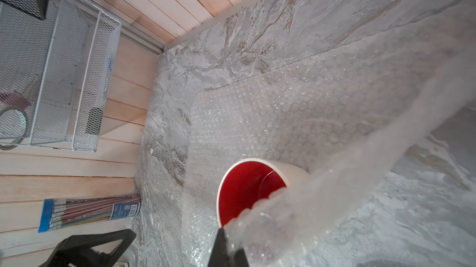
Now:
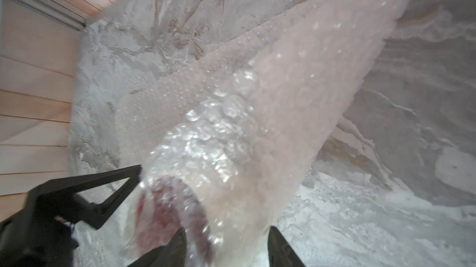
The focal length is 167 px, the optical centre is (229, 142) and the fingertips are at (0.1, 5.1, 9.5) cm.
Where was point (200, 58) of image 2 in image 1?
[265, 72]
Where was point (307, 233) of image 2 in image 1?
[370, 227]
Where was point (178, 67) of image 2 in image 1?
[243, 79]
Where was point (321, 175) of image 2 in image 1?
[387, 173]
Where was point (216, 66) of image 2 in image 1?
[280, 78]
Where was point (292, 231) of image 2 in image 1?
[353, 225]
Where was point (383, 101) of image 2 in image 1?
[459, 105]
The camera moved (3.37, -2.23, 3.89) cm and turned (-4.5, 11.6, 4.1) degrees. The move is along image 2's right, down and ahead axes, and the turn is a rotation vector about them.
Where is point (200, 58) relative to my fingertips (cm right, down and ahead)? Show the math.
Match in image 1: (265, 72)
Lens distortion: small
Corrected for the turn = (265, 72) rotated by (4.5, -11.6, -4.1) degrees = (226, 56)
Shift in x = 226 − 200 = 26 px
Pixels from centre = 226 − 229 = -3 px
Depth = (focal length × move right − pixels from centre × move ahead) ÷ shift = (167 × 3.37 − (-3) × 3.89) ÷ 26 = (562.79 − (-11.67)) ÷ 26 = 574.46 ÷ 26 = 22.1 cm
Right of the camera ≈ -3.8 cm
Down from the camera ≈ -10.3 cm
Offset = (right, down, depth) − fingertips = (-3.8, -10.3, 22.1) − (0.1, 5.1, 9.5) = (-3.9, -15.4, 12.6) cm
Would closing now pinch that exact spot? no
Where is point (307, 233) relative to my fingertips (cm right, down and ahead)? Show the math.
Match in image 1: (370, 227)
Lens distortion: small
Corrected for the turn = (370, 227) rotated by (4.5, -11.6, -4.1) degrees = (321, 194)
Shift in y = 194 − 233 = -39 px
Pixels from centre = 194 − 142 = 52 px
Depth = (focal length × move down − pixels from centre × move ahead) ÷ shift = (167 × (-2.23) − 52 × 3.89) ÷ (-39) = (-372.41 − 202.28) ÷ (-39) = -574.69 ÷ (-39) = 14.7 cm
Right of the camera ≈ 6.9 cm
Down from the camera ≈ 7.6 cm
Offset = (right, down, depth) − fingertips = (6.9, 7.6, 14.7) − (0.1, 5.1, 9.5) = (6.8, 2.5, 5.2) cm
Would closing now pinch that exact spot? no
